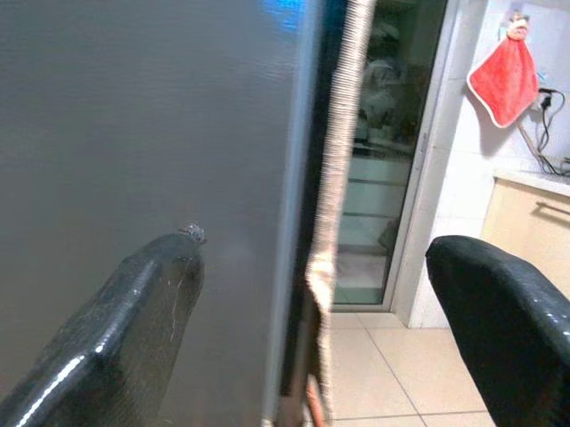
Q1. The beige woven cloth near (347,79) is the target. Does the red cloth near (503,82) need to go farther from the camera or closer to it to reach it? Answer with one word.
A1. closer

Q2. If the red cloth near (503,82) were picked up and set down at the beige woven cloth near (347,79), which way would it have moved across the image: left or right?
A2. left

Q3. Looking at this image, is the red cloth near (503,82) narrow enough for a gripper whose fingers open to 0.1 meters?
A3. No.

